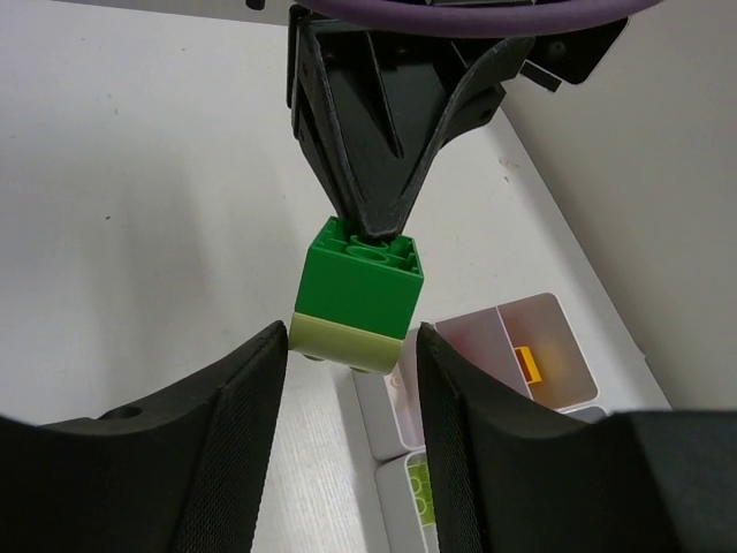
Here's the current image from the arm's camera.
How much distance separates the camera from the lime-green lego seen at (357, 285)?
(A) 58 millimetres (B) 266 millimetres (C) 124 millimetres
C
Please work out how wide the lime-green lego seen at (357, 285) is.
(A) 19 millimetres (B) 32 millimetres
B
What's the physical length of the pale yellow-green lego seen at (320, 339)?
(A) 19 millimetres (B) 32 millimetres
B
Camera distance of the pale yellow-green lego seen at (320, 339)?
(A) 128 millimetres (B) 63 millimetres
A
